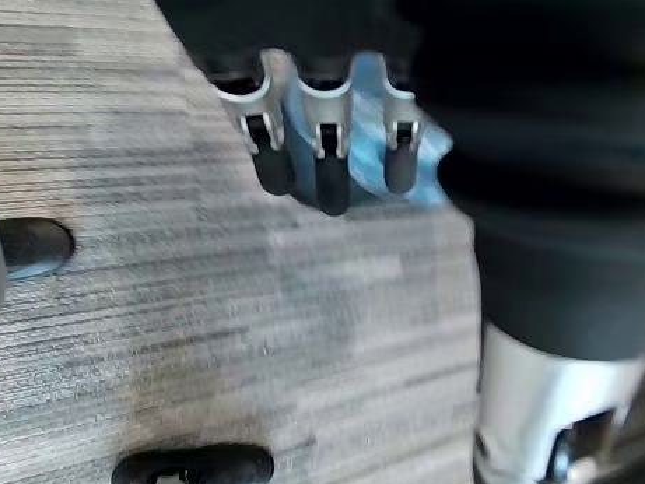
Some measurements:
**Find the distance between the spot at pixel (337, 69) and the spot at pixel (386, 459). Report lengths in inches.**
Around 26.5 in, point to point.

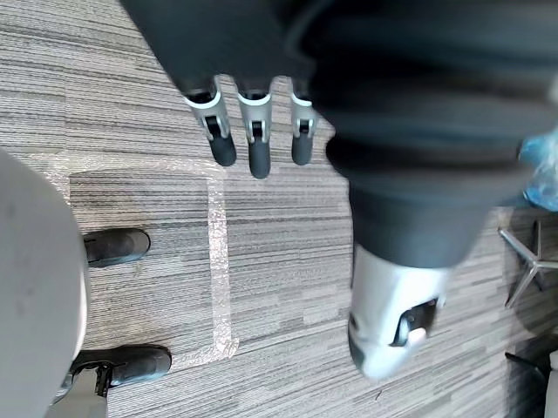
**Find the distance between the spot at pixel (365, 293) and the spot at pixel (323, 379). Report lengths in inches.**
Around 29.4 in, point to point.

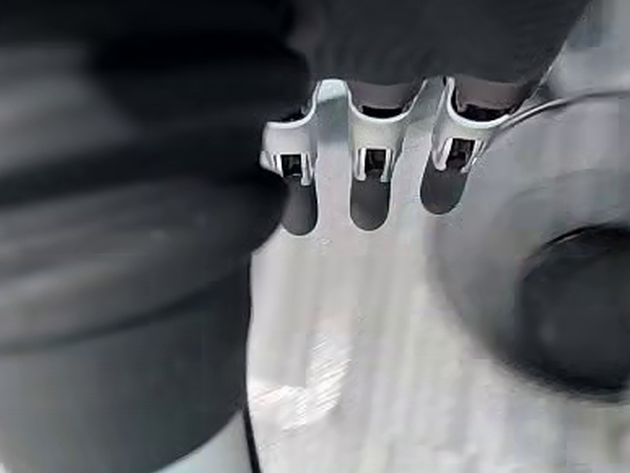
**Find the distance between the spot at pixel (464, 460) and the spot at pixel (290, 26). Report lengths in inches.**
Around 22.7 in, point to point.

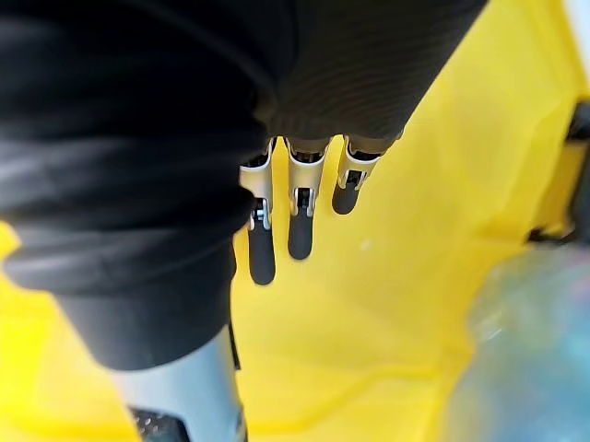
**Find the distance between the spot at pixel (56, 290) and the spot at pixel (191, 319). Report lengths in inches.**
Around 1.0 in, point to point.

